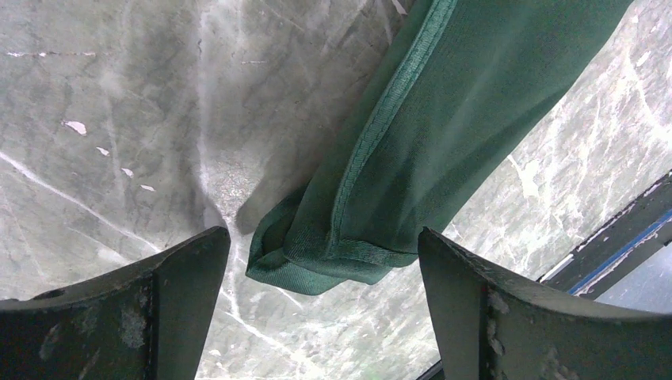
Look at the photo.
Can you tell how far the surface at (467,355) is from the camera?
roughly 9.2 cm
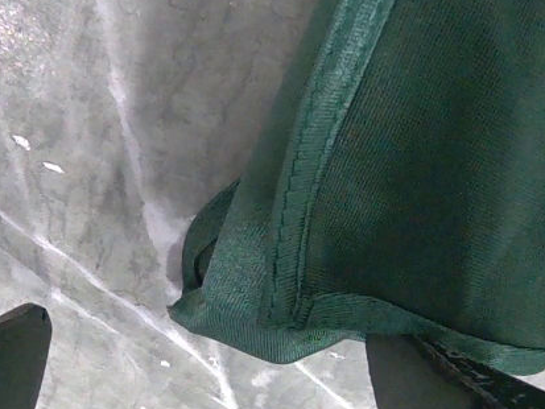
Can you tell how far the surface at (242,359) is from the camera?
roughly 16.2 cm
